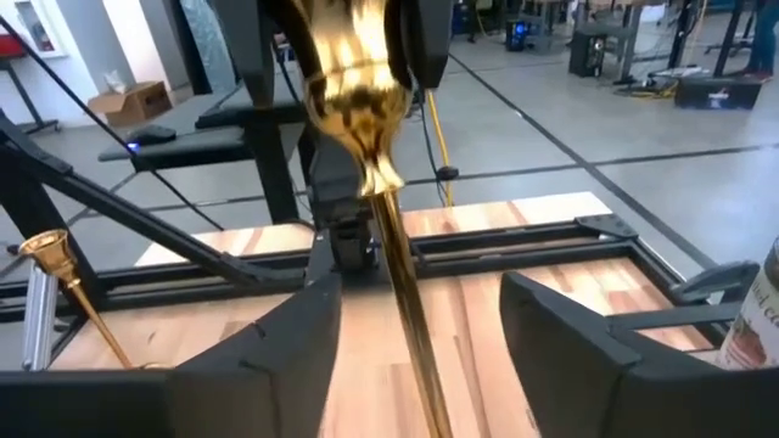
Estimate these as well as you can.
> Does the left half of the photo contain less or more of the silvery cylinder located at [750, 346] than the right half?
less
> If I add a logo on one half, which half makes it overlap the silvery cylinder located at [750, 346], left or right?
right
